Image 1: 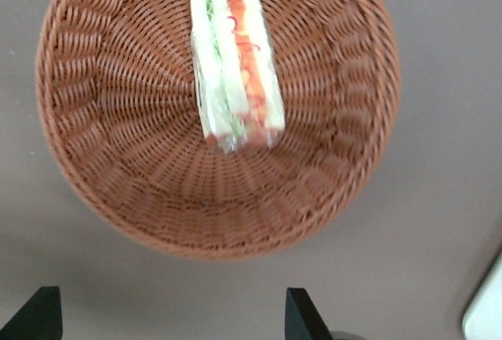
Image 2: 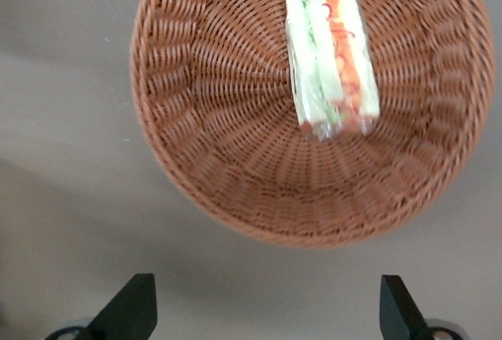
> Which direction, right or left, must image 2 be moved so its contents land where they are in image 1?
Left
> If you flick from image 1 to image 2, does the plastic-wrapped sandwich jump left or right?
Right
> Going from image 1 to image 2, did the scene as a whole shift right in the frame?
Yes
